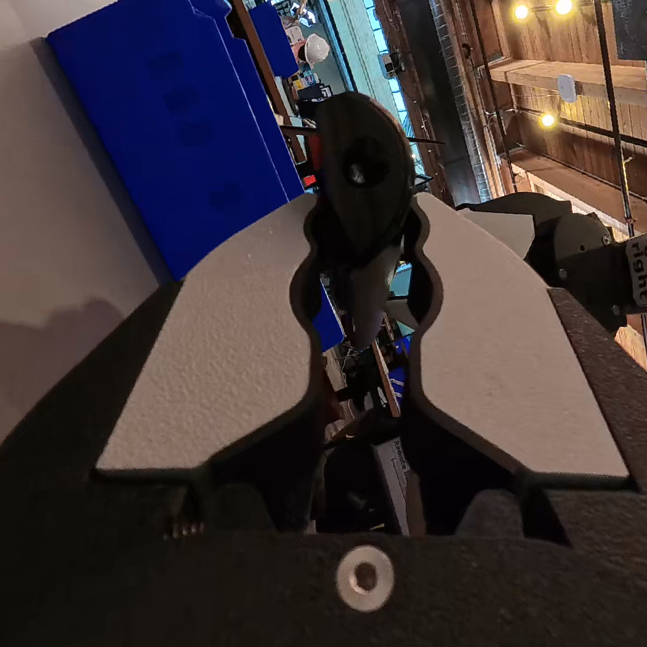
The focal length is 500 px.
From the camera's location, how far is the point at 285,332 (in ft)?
0.28

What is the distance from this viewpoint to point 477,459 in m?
0.07

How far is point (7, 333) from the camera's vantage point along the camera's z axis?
206mm

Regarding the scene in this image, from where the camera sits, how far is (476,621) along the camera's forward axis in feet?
0.17

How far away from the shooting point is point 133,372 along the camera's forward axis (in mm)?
81

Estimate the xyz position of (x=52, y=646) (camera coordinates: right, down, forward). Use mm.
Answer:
(-23, 27, 53)

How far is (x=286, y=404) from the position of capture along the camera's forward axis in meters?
0.07

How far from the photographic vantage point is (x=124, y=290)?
12.02 inches

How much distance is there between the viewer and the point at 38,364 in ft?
0.72

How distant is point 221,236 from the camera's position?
1.173 ft
